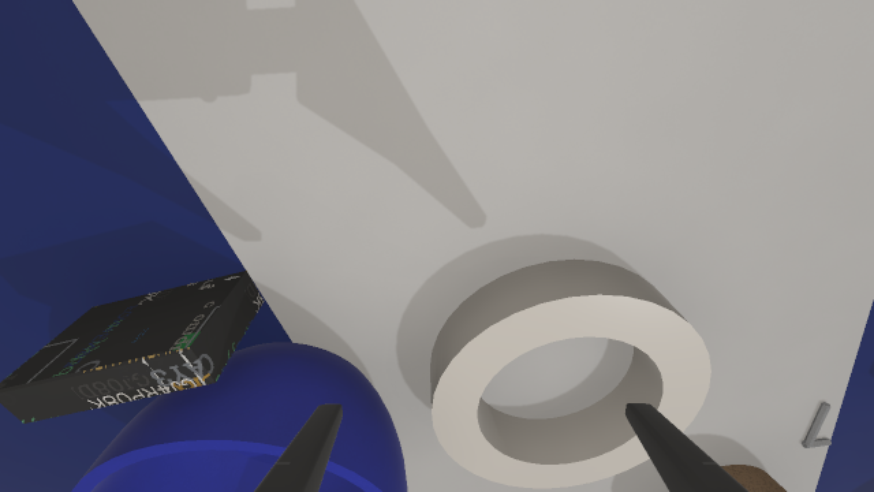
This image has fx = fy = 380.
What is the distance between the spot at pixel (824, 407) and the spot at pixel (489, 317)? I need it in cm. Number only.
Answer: 19.9
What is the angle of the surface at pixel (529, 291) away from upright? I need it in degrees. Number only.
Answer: 0
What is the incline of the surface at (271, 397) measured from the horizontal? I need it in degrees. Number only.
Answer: 84
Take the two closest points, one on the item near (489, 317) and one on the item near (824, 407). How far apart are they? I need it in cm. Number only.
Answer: 9.3
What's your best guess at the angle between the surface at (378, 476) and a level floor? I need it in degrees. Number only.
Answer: 90
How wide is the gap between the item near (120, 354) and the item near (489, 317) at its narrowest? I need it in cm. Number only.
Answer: 7.3
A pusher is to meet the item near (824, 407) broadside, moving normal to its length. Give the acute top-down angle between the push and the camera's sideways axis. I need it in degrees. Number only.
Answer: 5
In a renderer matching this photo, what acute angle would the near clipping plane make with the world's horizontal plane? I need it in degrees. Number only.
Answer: 28
